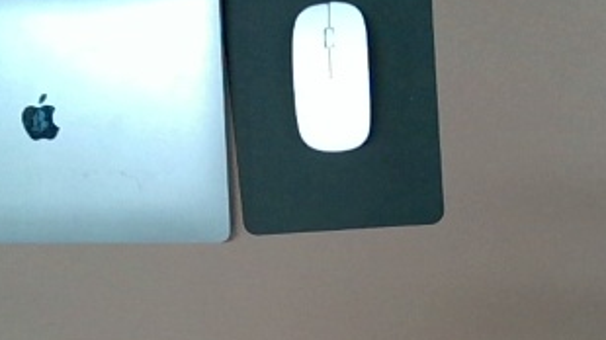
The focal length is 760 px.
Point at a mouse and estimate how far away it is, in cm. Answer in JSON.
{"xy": [329, 30], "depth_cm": 58.3}
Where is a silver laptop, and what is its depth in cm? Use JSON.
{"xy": [38, 108], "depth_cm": 60.5}
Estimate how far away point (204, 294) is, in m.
0.64
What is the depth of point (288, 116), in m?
0.60
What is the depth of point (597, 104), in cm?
59.3
